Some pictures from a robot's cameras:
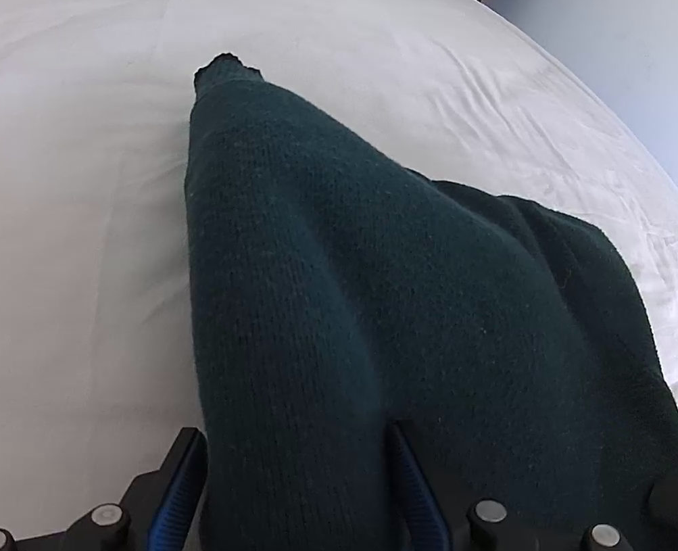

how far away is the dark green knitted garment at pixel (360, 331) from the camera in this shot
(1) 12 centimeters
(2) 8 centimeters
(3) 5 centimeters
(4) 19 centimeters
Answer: 1
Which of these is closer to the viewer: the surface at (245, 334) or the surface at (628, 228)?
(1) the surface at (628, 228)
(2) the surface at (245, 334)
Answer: 2
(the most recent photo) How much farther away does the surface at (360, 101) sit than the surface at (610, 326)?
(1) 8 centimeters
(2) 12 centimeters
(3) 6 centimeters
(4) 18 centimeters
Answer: 2
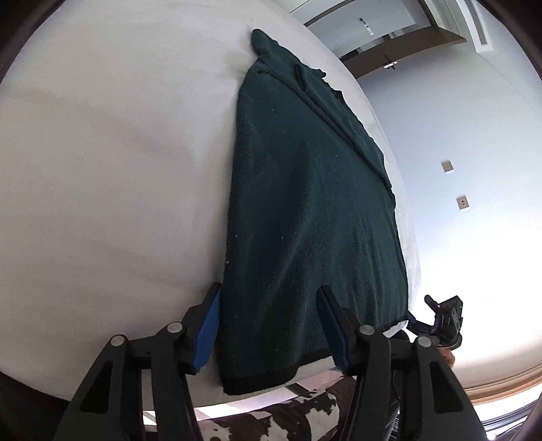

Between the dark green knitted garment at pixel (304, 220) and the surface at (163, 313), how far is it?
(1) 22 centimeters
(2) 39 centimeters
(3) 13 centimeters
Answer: 3
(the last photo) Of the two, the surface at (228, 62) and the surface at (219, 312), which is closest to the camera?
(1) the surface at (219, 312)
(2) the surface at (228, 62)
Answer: 1
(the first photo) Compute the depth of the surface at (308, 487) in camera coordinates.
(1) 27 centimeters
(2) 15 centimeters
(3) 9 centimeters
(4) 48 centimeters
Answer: 3
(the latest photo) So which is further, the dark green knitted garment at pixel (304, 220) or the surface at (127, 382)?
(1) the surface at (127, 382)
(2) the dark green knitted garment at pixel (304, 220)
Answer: 2
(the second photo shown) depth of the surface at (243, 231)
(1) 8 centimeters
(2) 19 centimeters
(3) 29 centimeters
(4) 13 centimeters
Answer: 4
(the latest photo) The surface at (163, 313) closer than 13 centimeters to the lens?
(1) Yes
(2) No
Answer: 1
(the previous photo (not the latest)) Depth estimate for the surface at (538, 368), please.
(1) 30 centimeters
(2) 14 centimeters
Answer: 2
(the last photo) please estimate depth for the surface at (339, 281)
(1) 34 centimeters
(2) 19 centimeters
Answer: 2
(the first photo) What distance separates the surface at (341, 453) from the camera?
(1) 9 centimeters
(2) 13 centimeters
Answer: 1
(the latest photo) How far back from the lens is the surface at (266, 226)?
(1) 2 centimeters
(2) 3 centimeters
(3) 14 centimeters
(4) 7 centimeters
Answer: 3
